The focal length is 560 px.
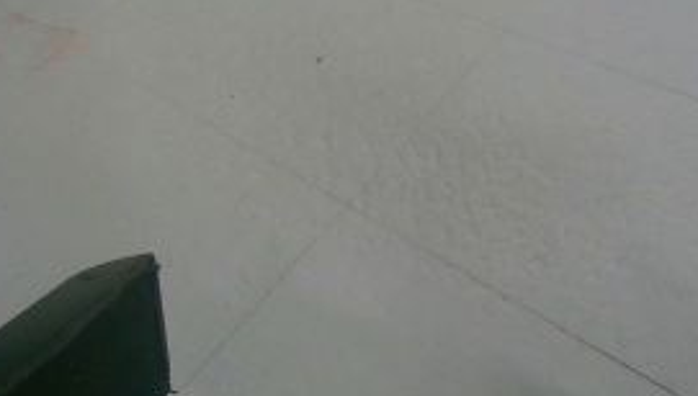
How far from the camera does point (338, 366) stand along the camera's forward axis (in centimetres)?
14.5

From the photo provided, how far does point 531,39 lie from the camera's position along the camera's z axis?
0.667 feet

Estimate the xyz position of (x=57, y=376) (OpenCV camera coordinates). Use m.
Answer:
(-0.032, 0.020, 0.063)

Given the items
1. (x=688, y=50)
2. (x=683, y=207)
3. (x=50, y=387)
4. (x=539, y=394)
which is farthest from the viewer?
(x=688, y=50)

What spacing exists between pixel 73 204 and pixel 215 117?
55mm

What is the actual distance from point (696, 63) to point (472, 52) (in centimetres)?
7.6

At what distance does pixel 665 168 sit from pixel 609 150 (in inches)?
0.68

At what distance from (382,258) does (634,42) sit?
121 mm

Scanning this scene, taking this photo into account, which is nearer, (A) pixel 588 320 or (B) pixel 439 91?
(A) pixel 588 320

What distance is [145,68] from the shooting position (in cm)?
22.8

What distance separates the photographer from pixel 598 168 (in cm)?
16.6

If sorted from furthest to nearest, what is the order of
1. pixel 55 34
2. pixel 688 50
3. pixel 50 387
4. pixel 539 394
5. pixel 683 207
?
1. pixel 55 34
2. pixel 688 50
3. pixel 683 207
4. pixel 539 394
5. pixel 50 387

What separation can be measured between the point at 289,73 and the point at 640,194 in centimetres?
12.8

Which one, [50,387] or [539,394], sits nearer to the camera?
[50,387]

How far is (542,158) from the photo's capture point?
17.2cm

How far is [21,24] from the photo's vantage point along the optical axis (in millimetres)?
258

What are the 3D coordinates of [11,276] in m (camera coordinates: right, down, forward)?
(-0.104, 0.025, 0.179)

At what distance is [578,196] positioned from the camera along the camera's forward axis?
0.162 meters

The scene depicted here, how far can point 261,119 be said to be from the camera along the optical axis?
20.1 centimetres

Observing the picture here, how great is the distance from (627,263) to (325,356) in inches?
3.38

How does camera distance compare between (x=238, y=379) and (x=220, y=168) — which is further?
(x=220, y=168)

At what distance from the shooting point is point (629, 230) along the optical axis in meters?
0.153

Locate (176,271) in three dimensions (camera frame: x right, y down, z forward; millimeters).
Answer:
(-51, 22, 171)
